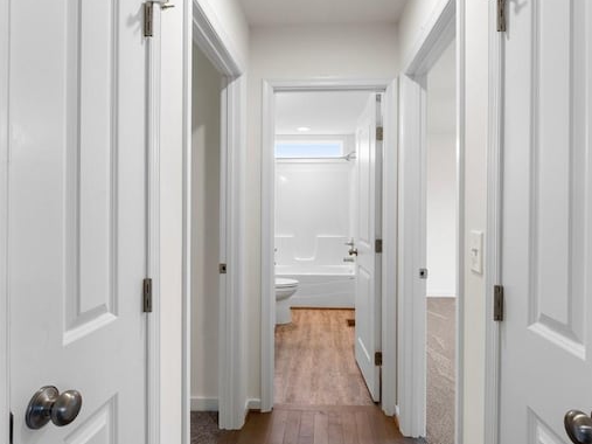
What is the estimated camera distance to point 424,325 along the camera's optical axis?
7.36 feet

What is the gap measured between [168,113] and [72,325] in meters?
0.75

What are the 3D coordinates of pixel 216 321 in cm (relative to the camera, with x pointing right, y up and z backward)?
(-51, -64, -252)

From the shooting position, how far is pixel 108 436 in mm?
940

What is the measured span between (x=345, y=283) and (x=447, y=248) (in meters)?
1.91

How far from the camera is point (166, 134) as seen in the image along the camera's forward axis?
1.28 meters

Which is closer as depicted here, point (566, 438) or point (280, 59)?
point (566, 438)

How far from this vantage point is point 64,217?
0.78m

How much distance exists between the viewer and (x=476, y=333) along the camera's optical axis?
4.01ft

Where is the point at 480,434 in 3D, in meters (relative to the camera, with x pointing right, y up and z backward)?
(0.57, -0.66, -1.19)

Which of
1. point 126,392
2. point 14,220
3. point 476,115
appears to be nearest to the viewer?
point 14,220

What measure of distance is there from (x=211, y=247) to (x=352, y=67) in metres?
1.45

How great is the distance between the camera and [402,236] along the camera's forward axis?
226 centimetres

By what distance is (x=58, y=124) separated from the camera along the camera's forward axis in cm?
76

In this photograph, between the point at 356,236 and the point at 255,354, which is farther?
the point at 356,236

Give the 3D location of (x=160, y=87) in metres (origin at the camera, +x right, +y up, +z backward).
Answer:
(-0.41, 0.41, -1.21)

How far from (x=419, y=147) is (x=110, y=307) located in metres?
1.85

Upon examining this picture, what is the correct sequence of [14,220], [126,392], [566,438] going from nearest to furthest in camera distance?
1. [14,220]
2. [566,438]
3. [126,392]

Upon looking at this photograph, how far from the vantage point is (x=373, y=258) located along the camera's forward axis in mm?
2631

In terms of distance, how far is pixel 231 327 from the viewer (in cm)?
232

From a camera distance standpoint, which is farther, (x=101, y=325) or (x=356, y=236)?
(x=356, y=236)

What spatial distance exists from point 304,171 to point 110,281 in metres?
5.31

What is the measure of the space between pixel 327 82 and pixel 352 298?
11.1 feet
